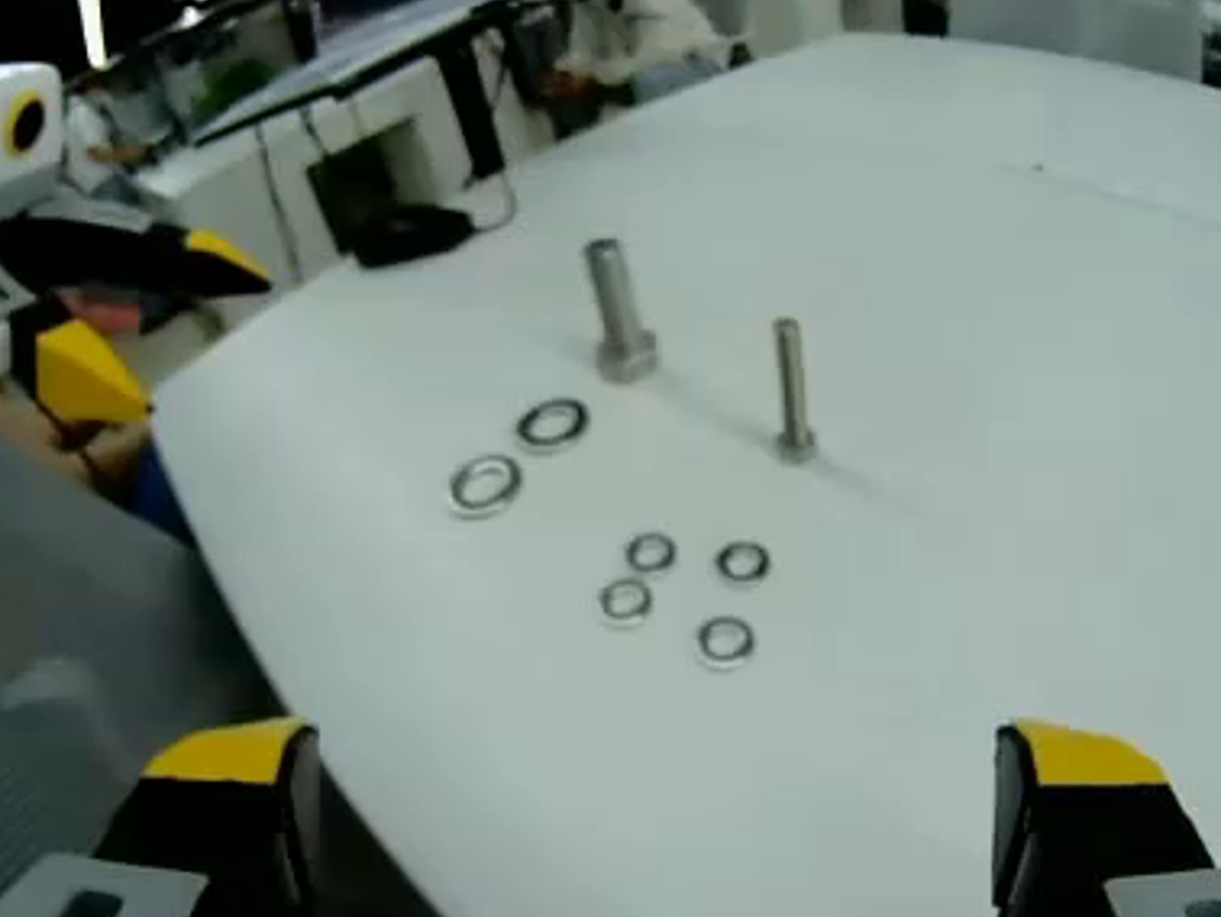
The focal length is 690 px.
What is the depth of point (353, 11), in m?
0.740
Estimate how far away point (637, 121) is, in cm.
73.9
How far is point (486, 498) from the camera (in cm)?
29.2
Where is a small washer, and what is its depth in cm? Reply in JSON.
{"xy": [486, 482], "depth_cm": 30.0}
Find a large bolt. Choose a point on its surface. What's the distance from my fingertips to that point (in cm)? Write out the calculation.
Where the fingertips would meet: at (649, 746), depth ≈ 12.5 cm
Large bolt: at (628, 353), depth ≈ 33.2 cm
Forward = object depth - fingertip depth = 33.2 - 12.5 = 20.7 cm
Right of the fingertips ≈ -0.5 cm
Down from the fingertips ≈ -10.0 cm
Total distance = √(forward² + right² + down²) = √(20.7² + (-0.5)² + (-10.0)²) = 23.0 cm
